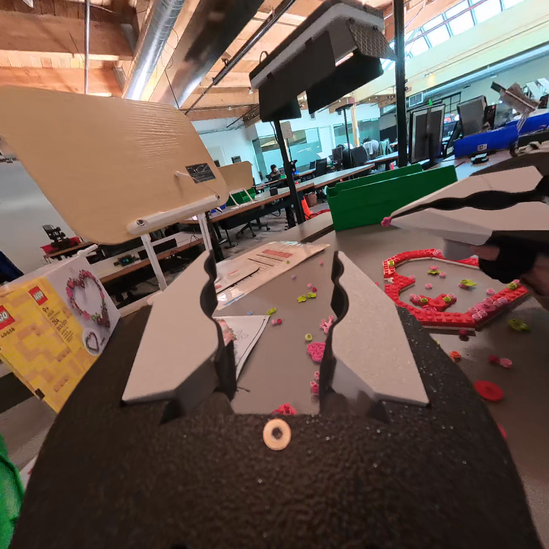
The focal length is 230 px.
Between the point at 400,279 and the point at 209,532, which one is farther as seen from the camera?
the point at 400,279

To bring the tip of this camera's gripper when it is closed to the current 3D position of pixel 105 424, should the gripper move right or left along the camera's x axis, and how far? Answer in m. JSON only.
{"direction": "left", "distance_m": 0.040}

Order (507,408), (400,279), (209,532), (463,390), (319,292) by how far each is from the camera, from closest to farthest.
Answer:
(209,532), (463,390), (507,408), (400,279), (319,292)

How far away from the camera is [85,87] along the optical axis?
363.5 cm

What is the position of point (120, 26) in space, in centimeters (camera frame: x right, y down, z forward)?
(-222.3, -358.7, 333.1)

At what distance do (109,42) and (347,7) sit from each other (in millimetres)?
4749

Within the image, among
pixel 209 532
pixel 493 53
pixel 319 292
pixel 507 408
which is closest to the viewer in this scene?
pixel 209 532

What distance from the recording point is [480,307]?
0.237 m

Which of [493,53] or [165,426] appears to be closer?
[165,426]

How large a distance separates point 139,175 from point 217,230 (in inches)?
177.62

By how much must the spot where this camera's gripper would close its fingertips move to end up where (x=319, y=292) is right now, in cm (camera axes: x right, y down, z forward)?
(7.1, 4.3, 21.4)

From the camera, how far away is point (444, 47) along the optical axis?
489.9 cm

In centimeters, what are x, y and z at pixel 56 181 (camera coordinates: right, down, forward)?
(-29.9, -12.8, 31.6)

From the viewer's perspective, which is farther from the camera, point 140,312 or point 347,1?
point 347,1

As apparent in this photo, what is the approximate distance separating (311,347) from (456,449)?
20.7 cm

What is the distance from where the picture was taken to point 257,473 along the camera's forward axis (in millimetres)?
44

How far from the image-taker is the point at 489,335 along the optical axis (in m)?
0.215

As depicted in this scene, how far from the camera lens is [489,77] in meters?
4.767

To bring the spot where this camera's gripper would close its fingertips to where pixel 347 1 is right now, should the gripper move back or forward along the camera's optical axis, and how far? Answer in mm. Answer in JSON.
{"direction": "forward", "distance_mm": 266}

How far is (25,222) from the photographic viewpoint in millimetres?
4945

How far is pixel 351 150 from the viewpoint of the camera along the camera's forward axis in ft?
15.149

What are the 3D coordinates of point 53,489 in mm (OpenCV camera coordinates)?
(-43, 42, 45)

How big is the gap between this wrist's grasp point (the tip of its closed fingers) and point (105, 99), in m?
0.478

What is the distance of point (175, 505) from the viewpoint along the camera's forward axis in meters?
0.040

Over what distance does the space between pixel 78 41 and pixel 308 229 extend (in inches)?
185.42

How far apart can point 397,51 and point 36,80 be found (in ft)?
18.098

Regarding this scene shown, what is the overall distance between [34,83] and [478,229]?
618.6 centimetres
